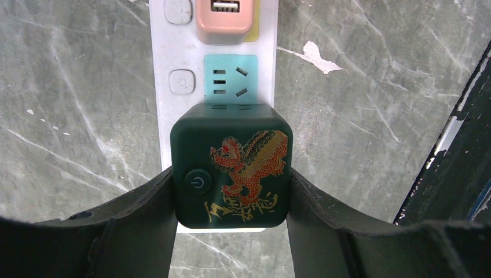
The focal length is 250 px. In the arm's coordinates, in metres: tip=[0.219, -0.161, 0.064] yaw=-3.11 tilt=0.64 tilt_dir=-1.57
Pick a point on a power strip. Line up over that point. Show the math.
Power strip: pixel (181, 51)
Spot straight below the gripper: (234, 169)
Gap right in the image ≈ -0.033 m
Gap up in the image ≈ 0.069 m
Image right, in the arm's axes = (cos(yaw), sin(yaw)) = (cos(-3.11), sin(-3.11)) = (-1.000, -0.032)
Image up, in the arm's axes = (-sin(yaw), cos(yaw)) = (0.032, -1.000)
Move = gap right * image right + gap up * image up = -0.033 * (-1.000, -0.032) + 0.069 * (0.032, -1.000) = (0.035, -0.068) m
New position = tip + move = (0.219, -0.161) + (0.035, -0.068) = (0.254, -0.229) m
Length of the move = sqrt(0.035^2 + (-0.068)^2) = 0.076 m
Lined up to begin with (within 0.02 m)? 0.076 >= 0.02, so no
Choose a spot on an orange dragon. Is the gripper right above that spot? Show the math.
Orange dragon: pixel (253, 161)
Spot straight below the gripper: (234, 169)
Gap right in the image ≈ 0.010 m
Gap up in the image ≈ 0.017 m
Image right, in the arm's axes = (cos(yaw), sin(yaw)) = (cos(-3.11), sin(-3.11)) = (-1.000, -0.032)
Image up, in the arm's axes = (-sin(yaw), cos(yaw)) = (0.032, -1.000)
Move = gap right * image right + gap up * image up = 0.010 * (-1.000, -0.032) + 0.017 * (0.032, -1.000) = (-0.009, -0.017) m
New position = tip + move = (0.219, -0.161) + (-0.009, -0.017) = (0.210, -0.178) m
Length of the move = sqrt((-0.009)^2 + (-0.017)^2) = 0.019 m
Lined up (within 0.02 m)? 0.019 < 0.02, so yes
